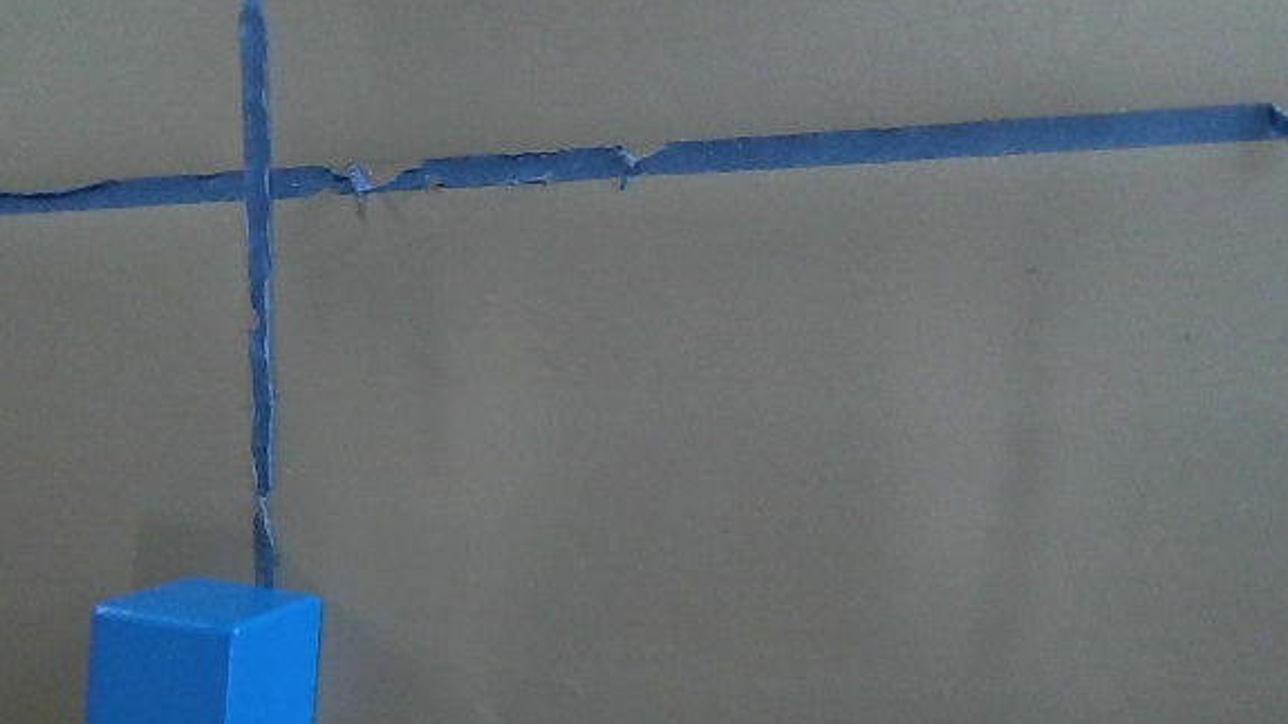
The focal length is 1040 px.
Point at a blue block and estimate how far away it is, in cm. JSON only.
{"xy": [202, 662], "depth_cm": 30.2}
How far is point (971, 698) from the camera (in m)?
0.305
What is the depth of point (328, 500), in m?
0.346
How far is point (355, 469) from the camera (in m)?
0.344
